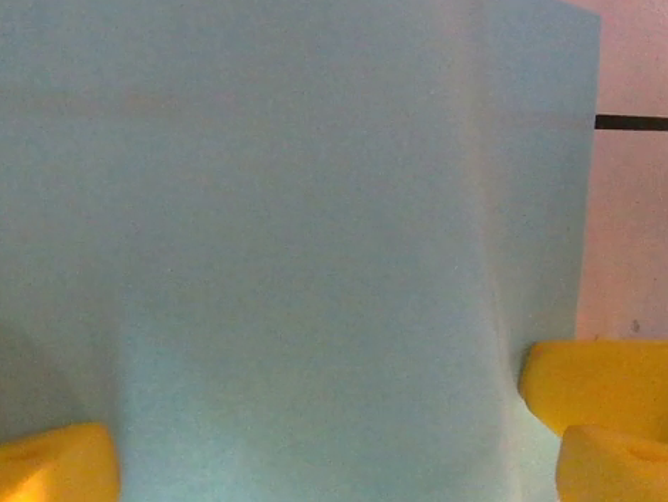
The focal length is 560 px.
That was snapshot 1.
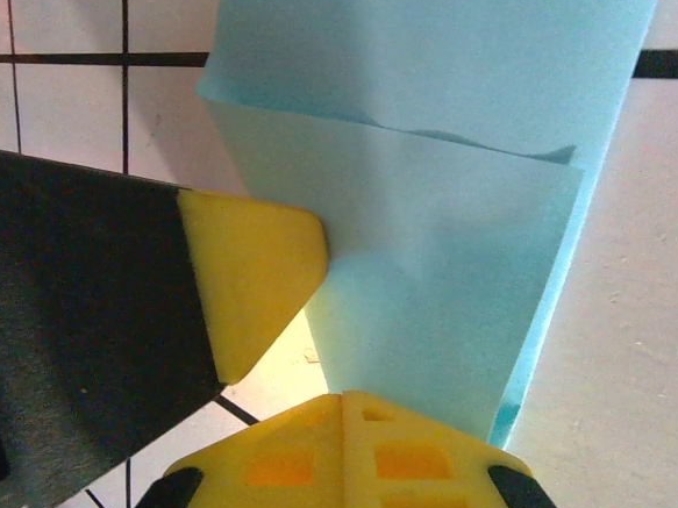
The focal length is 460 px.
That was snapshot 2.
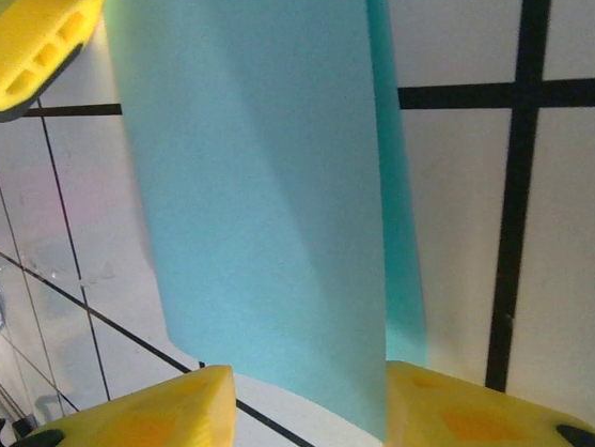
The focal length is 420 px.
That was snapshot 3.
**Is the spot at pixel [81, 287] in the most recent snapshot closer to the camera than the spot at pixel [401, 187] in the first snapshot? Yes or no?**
no

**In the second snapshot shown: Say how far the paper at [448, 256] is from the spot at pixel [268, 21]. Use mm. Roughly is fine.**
71 mm

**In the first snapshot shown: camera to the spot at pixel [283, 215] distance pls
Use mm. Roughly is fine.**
107 mm

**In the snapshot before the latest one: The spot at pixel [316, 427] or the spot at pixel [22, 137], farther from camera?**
the spot at pixel [22, 137]

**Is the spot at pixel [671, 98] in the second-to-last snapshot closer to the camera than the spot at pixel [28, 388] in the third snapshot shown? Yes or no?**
yes

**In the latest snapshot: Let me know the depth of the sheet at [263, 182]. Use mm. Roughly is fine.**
105 mm

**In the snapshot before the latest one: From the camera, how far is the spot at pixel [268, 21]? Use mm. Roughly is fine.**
109 mm

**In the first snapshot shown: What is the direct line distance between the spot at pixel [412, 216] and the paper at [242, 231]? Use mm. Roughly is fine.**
39 mm

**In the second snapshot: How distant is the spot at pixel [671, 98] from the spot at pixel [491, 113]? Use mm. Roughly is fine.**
26 mm

